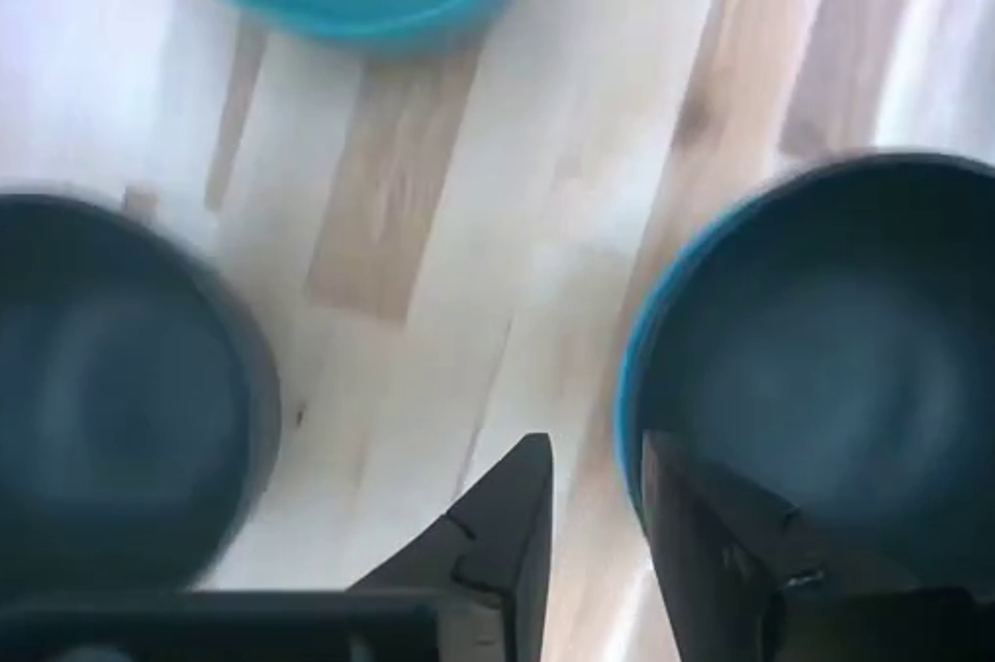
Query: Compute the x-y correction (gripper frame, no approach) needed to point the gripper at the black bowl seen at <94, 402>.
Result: You'd move 19.1 cm to the left and 5.6 cm down.
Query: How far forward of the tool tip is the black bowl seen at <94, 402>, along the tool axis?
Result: Estimated 13.6 cm.
